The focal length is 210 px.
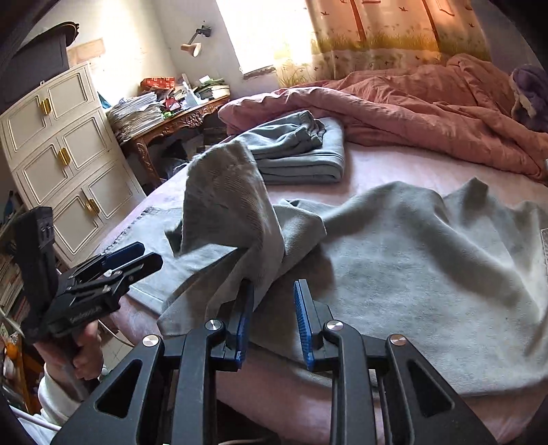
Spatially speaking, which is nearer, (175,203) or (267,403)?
(267,403)

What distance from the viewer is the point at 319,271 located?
20.0 centimetres

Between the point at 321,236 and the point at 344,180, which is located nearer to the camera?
the point at 321,236

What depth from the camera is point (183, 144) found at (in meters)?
1.43

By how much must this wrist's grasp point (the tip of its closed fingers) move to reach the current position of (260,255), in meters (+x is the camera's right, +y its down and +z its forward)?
(-0.010, -0.019, 0.016)

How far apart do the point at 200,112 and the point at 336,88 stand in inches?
34.21

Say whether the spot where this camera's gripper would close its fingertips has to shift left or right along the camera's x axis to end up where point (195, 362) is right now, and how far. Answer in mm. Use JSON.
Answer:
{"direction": "left", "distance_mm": 27}

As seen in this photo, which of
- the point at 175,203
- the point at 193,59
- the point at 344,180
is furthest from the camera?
the point at 193,59

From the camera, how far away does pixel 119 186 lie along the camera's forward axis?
3.045 feet

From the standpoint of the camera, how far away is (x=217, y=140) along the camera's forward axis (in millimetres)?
1253

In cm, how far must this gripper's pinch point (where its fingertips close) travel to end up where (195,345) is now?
7.1

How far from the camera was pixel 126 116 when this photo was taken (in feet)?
2.66

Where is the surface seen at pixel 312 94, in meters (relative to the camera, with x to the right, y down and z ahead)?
(0.110, -0.387, 0.502)

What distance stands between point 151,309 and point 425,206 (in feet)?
1.18

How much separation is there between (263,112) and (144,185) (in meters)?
1.04

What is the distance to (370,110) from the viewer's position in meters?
0.41

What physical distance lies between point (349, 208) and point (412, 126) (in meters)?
0.33

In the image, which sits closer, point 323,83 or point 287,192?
point 287,192

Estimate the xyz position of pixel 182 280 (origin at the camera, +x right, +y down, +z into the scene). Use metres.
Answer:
(-0.121, 0.066, 0.254)

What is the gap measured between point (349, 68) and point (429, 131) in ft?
3.24

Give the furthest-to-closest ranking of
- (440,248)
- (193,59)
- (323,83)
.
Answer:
1. (193,59)
2. (323,83)
3. (440,248)

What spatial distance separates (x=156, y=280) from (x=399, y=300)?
0.994 ft

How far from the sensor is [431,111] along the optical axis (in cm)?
34.8

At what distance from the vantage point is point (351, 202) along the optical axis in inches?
9.42

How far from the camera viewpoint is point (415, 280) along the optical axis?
162 millimetres

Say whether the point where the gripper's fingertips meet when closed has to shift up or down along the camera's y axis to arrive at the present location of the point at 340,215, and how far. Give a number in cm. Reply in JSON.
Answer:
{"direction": "up", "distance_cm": 5.4}

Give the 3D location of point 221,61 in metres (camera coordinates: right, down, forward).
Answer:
(-0.413, -1.326, 1.206)
